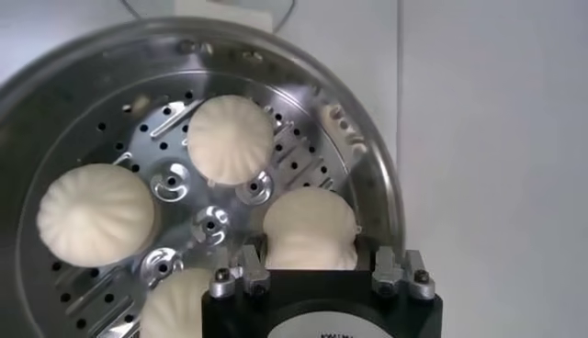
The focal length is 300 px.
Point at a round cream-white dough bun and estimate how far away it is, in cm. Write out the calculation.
Position in the image: (96, 208)
Endpoints: (79, 167), (111, 263)
Size in the image = sqrt((111 - 79)**2 + (263 - 167)**2) = 101 px
Physical size ~ 7.5 cm
Distance from the camera = focal length * physical size / size in the image = 300 * 7.5 / 101 = 22.3 cm
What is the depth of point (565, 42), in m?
0.627
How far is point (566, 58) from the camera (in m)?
0.620
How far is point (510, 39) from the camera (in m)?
0.590
